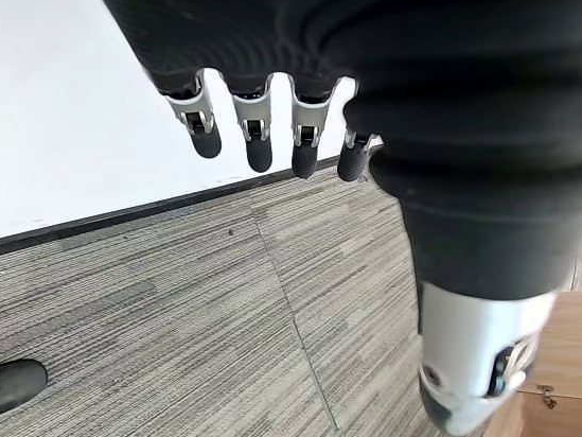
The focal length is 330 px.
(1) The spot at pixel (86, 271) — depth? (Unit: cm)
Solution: The spot at pixel (86, 271) sits about 55.0 cm away.
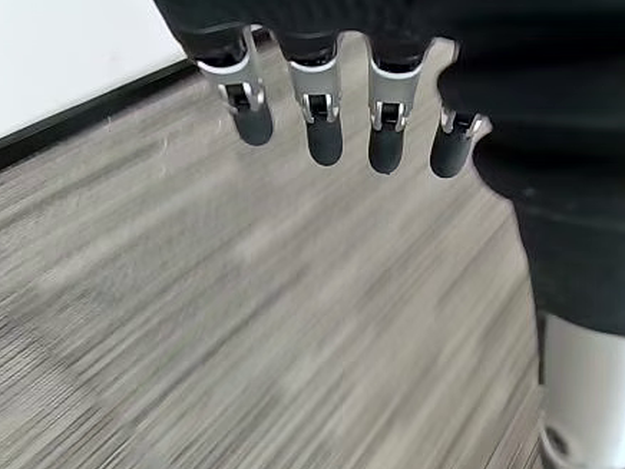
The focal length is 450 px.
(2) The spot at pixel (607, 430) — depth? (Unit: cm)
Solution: The spot at pixel (607, 430) sits about 7.1 cm away.
